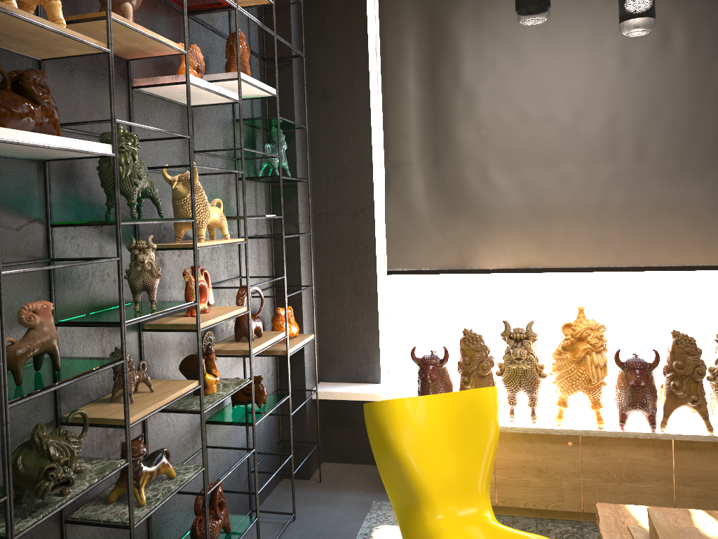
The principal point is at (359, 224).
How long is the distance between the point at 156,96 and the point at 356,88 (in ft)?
5.69

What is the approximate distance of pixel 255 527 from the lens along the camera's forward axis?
11.3 ft

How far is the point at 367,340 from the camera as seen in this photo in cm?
423

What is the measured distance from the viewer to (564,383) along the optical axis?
331cm

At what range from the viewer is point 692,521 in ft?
9.01

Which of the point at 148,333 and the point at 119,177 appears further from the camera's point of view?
the point at 148,333

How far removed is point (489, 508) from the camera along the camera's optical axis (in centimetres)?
275

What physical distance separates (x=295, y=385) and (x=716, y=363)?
7.98 ft

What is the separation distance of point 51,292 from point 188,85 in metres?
0.95

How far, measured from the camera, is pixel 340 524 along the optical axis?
11.3ft

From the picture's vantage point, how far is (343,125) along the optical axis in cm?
423

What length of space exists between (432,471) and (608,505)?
90cm

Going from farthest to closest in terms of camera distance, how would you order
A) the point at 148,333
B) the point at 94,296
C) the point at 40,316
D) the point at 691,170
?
the point at 691,170 → the point at 148,333 → the point at 94,296 → the point at 40,316

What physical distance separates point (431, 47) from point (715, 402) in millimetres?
2693

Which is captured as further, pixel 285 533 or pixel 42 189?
pixel 285 533

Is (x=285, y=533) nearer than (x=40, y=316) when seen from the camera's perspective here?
No

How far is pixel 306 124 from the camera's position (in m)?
3.95

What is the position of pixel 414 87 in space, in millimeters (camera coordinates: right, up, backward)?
(365, 908, -4108)

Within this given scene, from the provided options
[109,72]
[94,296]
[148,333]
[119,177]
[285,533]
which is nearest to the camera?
[109,72]

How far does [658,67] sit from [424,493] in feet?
9.23

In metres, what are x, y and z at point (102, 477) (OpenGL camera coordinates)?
(-0.79, -0.78, -1.91)

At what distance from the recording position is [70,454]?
1.79 meters

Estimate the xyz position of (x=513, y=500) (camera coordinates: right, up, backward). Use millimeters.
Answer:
(854, -1520, -3424)
